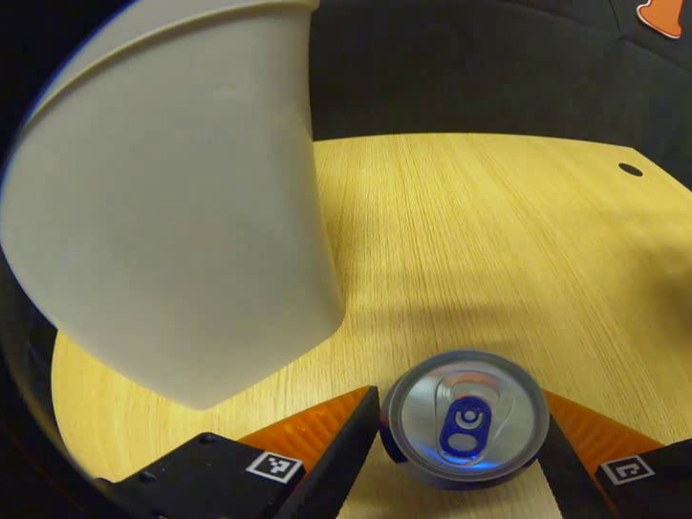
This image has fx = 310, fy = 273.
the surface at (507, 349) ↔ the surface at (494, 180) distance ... 27.5 centimetres
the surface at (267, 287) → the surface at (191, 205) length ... 7.5 centimetres
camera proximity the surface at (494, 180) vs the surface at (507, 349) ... The surface at (507, 349)
